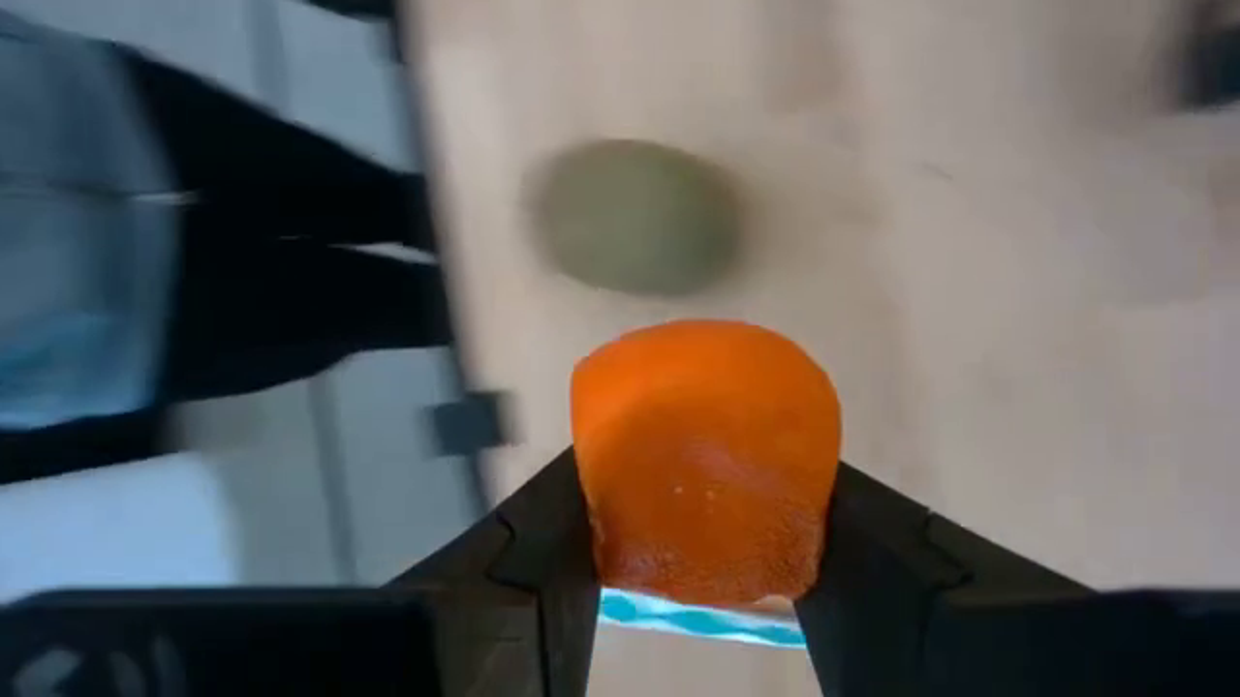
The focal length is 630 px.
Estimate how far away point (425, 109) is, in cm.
29.9
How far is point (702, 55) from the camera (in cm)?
21.0
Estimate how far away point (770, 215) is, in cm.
20.1
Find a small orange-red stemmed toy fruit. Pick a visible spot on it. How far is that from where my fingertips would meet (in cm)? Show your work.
Where the fingertips would meet: pixel (683, 459), depth ≈ 10.9 cm
Small orange-red stemmed toy fruit: pixel (704, 395), depth ≈ 7.7 cm
Ahead = object depth − fingertip depth = 7.7 − 10.9 = -3.2 cm
Right of the fingertips ≈ -0.1 cm
Down from the fingertips ≈ -1.3 cm
Distance = √(ahead² + right² + down²) = √((-3.2)² + (-0.1)² + (-1.3)²) = 3.5 cm
